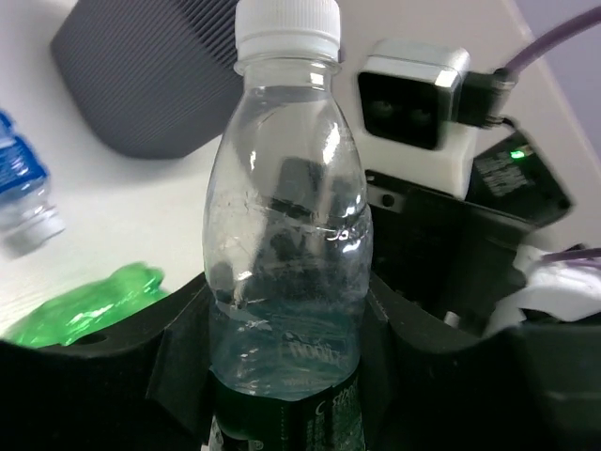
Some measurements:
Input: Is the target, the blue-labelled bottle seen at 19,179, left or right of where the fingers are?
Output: Left
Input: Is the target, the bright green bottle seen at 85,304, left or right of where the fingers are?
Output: Left
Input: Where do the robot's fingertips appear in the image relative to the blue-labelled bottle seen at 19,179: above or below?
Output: Below
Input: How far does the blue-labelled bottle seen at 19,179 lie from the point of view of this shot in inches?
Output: 12.0 inches
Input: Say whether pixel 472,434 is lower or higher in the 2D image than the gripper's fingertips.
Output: Lower
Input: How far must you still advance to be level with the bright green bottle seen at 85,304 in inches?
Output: 2.7 inches
